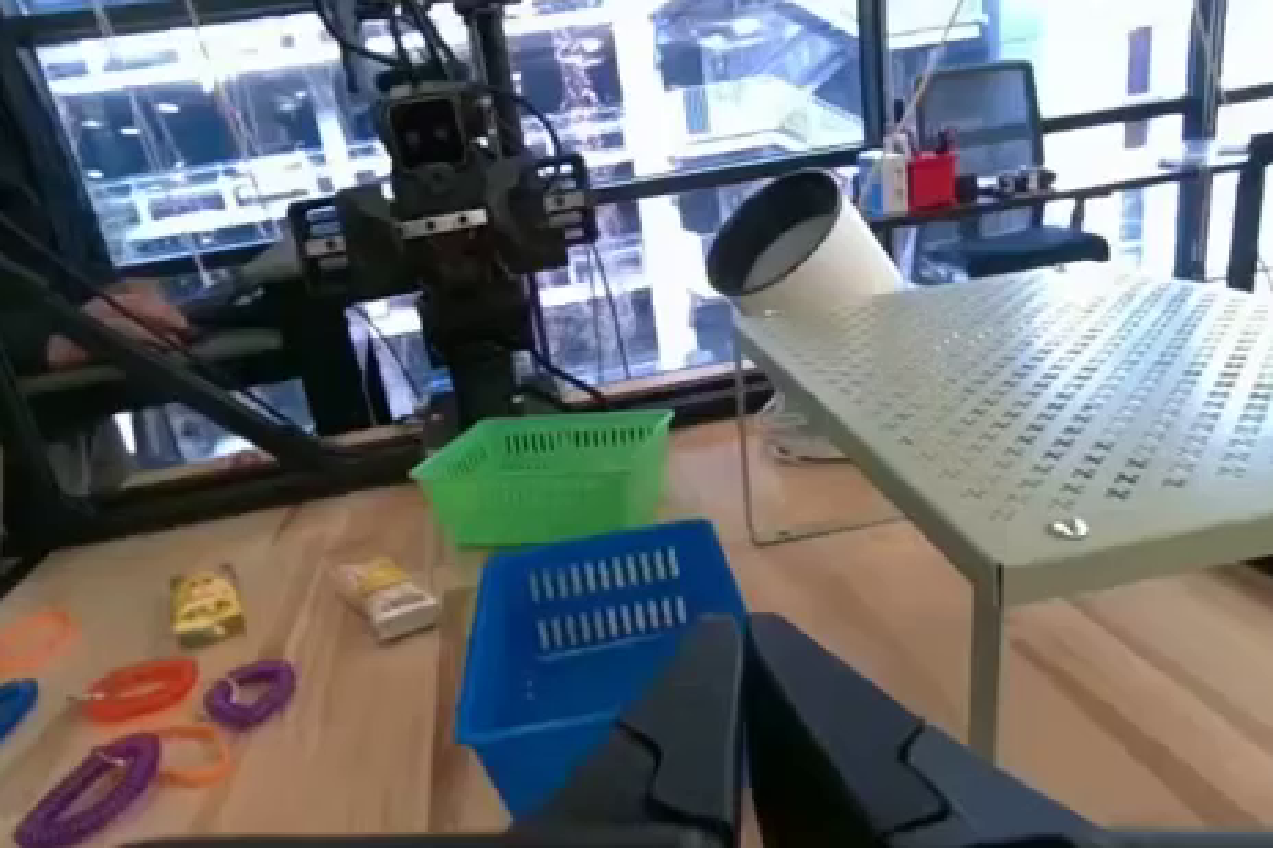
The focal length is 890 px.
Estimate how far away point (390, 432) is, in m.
0.820
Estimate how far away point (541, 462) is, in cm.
68.6
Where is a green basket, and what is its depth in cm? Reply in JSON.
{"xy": [547, 478], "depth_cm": 56.3}
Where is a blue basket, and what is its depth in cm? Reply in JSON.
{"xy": [588, 602], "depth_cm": 44.7}
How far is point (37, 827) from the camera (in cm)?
37.0
